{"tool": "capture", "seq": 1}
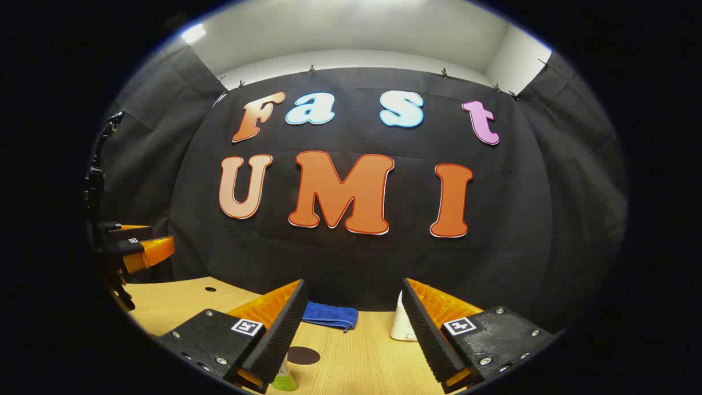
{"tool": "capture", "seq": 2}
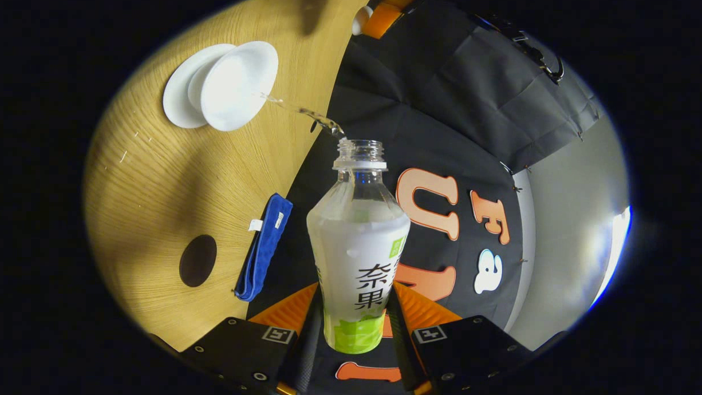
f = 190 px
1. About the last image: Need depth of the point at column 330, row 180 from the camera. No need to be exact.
roughly 61 cm
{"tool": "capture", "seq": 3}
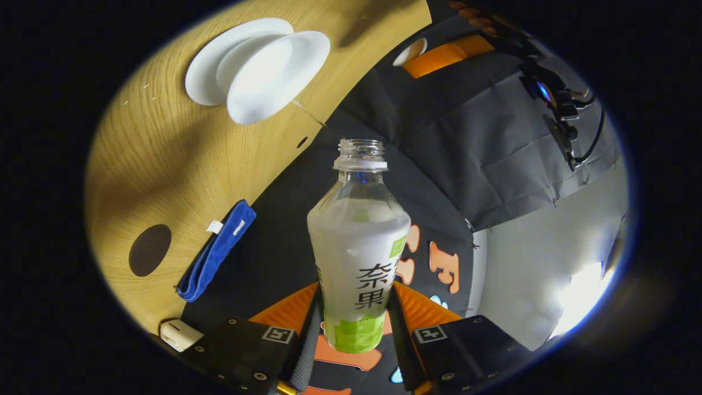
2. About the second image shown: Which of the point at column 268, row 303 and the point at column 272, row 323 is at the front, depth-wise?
the point at column 272, row 323
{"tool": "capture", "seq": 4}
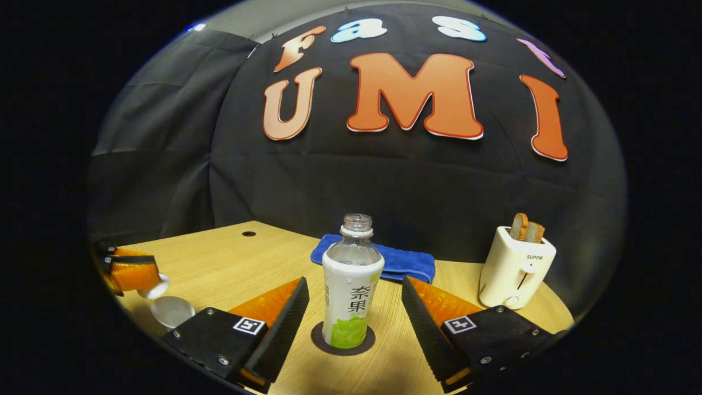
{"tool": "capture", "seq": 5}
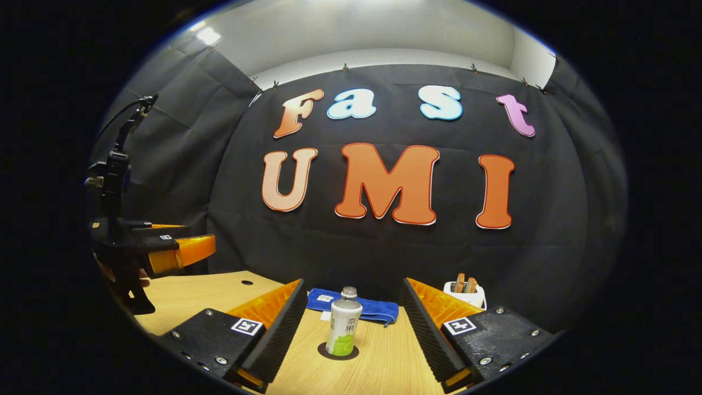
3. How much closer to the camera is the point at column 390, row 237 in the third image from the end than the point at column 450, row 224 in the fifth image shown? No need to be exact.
44 cm
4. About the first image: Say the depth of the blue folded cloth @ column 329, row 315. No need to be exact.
roughly 49 cm
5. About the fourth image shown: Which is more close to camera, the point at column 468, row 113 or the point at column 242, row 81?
the point at column 468, row 113
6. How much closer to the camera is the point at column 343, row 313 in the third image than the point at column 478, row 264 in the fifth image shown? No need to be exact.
37 cm
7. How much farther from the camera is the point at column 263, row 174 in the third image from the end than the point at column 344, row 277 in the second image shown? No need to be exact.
35 cm
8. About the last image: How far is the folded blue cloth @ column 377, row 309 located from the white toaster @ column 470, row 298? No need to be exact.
roughly 30 cm
